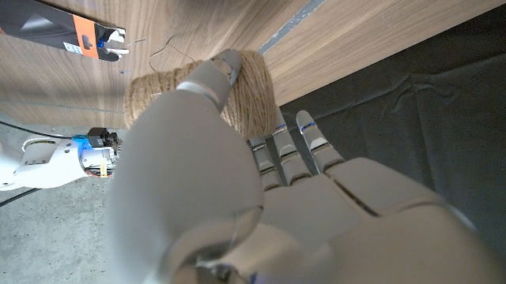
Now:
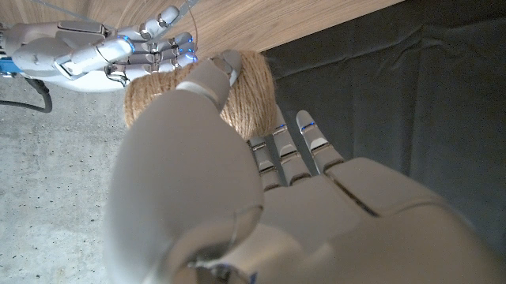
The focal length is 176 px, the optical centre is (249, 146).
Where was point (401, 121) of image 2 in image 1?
[414, 155]
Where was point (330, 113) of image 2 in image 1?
[347, 154]
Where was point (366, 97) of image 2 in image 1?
[376, 136]
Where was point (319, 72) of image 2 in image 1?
[329, 119]
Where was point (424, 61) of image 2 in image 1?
[420, 102]
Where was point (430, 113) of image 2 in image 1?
[439, 145]
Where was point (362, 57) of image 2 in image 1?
[364, 103]
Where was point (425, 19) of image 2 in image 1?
[411, 69]
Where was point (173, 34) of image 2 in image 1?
hidden
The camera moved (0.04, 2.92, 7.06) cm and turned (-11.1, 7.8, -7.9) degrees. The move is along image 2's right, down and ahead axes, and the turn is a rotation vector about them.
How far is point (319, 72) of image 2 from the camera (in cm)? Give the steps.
In image 1: (329, 119)
Lens distortion: small, but non-square pixels can throw off triangulation
Depth ≈ 43.9 cm
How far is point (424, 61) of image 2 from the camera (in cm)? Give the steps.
In image 1: (420, 102)
Lens distortion: small, but non-square pixels can throw off triangulation
Depth ≈ 30.6 cm
